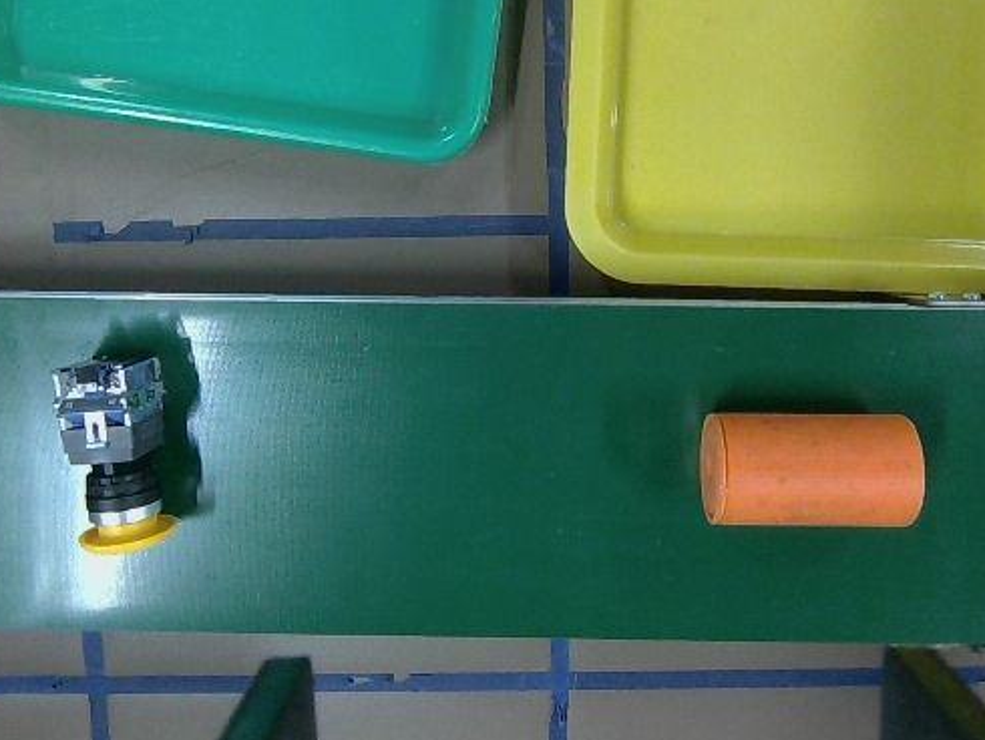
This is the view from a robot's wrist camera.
remaining gripper advance to the orange cylinder at (x=774, y=467): 212 millimetres
lateral correction for the orange cylinder at (x=774, y=467): Right
